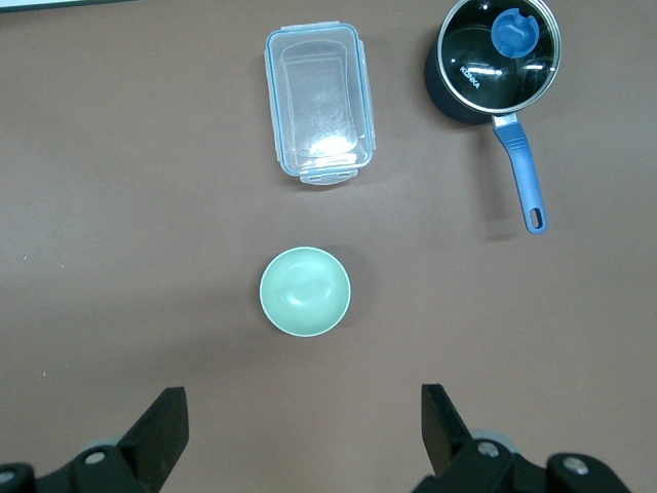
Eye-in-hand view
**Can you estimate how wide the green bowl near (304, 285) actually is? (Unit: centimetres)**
About 13.9 cm across.

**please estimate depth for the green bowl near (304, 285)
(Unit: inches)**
Somewhere near 24.7 in.

